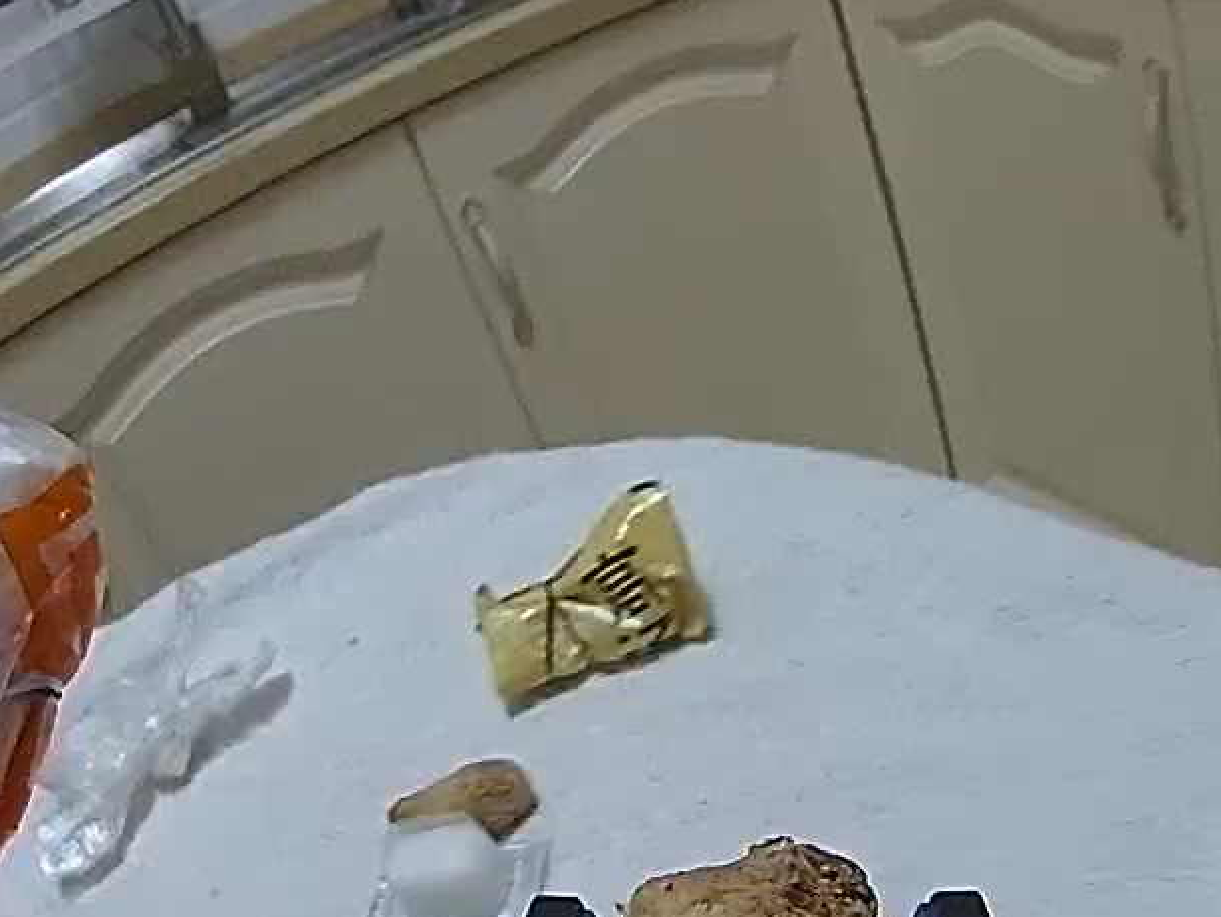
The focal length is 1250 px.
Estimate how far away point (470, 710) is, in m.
0.38
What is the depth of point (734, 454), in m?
0.45
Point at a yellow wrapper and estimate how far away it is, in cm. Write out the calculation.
Location: (597, 599)
Opposite edges: (477, 634), (692, 552)
Apparent size = sqrt((692 - 477)^2 + (634 - 552)^2) = 230 px
True size: about 6.9 cm
Distance from the camera = focal length * true size / apparent size = 1250 * 6.9 / 230 = 37.5 cm
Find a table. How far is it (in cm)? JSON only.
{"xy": [976, 700], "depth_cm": 31.9}
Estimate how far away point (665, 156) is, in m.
1.04
